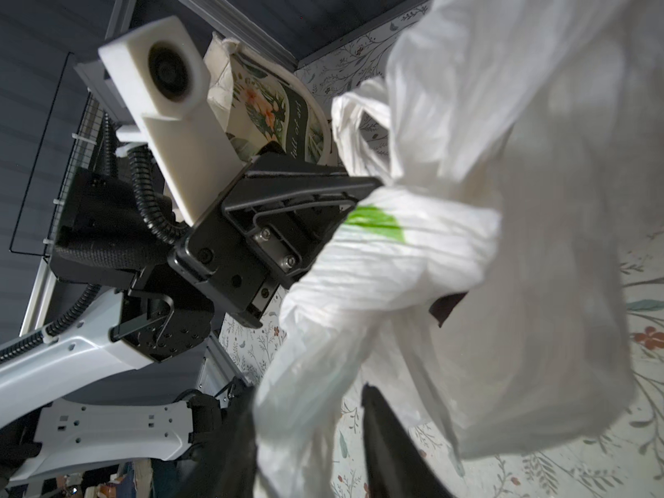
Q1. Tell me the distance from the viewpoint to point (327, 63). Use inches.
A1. Maybe 24.4in.

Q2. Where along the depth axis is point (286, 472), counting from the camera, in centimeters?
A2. Point (286, 472) sits about 7.2cm away.

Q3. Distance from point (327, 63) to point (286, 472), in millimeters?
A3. ~705mm

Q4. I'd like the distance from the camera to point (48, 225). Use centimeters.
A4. About 51.0cm from the camera.

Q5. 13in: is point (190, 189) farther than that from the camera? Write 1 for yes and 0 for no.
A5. 0

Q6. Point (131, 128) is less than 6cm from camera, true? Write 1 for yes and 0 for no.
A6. 0

